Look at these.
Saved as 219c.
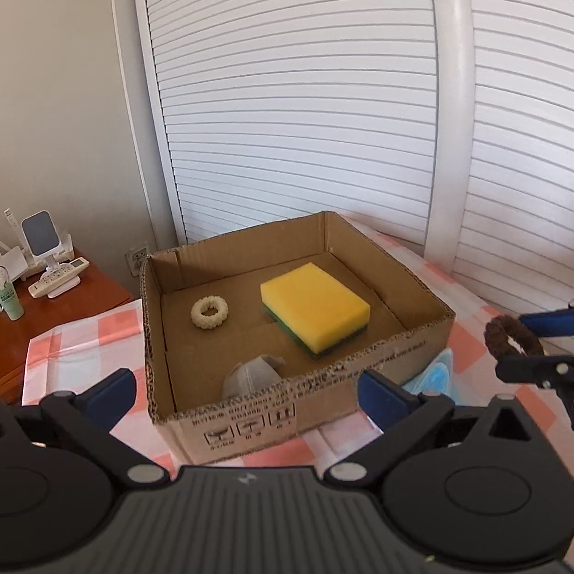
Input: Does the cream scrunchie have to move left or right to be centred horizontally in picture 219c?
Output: Right
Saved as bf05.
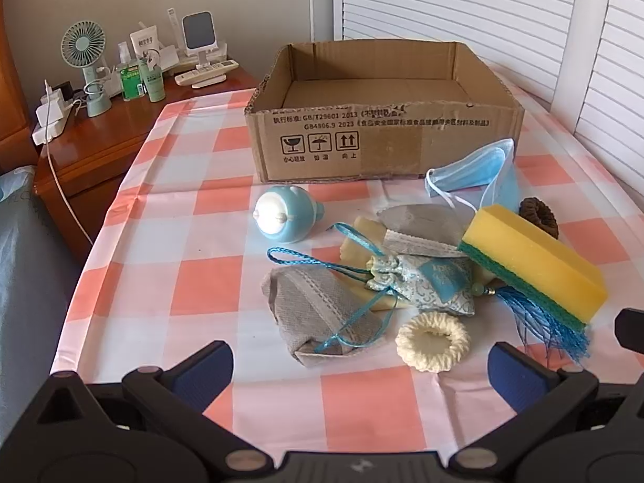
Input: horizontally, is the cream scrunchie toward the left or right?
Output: Right
